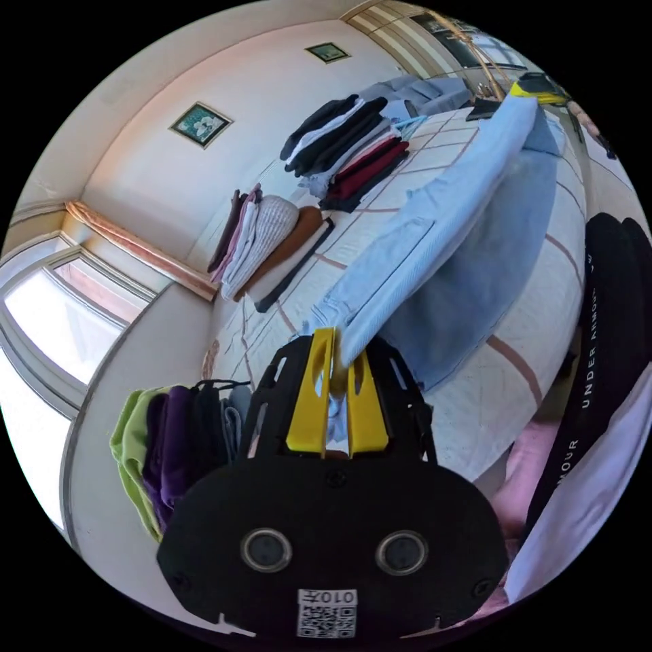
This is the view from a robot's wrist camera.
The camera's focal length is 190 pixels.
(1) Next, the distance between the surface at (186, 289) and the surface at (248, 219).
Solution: 199.4cm
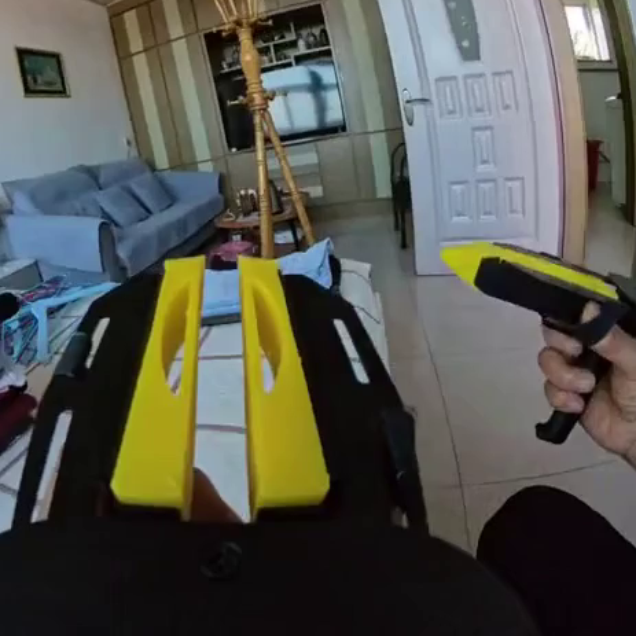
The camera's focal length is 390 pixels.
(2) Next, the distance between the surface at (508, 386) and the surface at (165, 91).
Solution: 477.5cm
